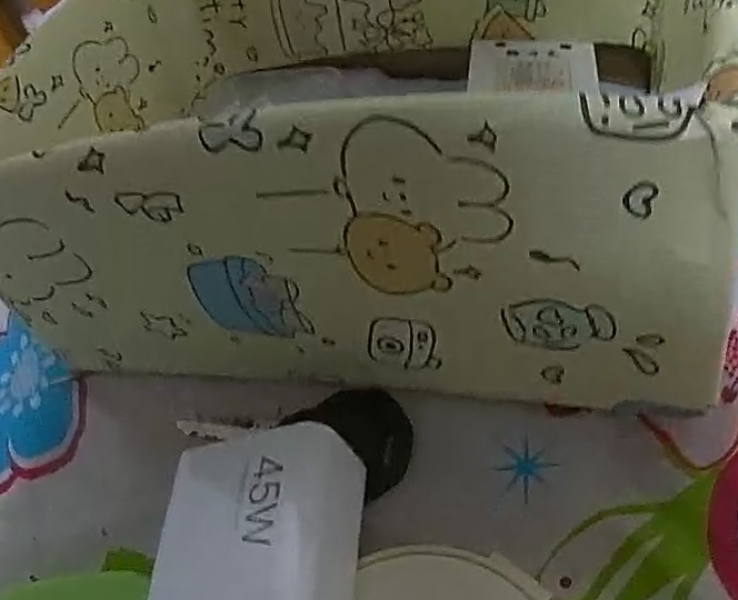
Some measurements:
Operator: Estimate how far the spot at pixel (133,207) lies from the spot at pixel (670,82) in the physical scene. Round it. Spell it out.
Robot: thirteen centimetres
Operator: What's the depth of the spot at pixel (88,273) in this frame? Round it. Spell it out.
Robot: sixteen centimetres
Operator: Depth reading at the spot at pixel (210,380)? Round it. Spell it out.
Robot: twenty-one centimetres
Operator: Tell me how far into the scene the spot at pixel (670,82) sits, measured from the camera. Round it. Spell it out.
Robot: fifteen centimetres
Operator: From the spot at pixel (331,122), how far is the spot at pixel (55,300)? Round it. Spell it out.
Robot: eleven centimetres
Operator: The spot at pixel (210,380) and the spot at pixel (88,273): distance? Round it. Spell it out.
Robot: six centimetres
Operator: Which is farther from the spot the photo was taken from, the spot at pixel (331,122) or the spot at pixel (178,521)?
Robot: the spot at pixel (178,521)
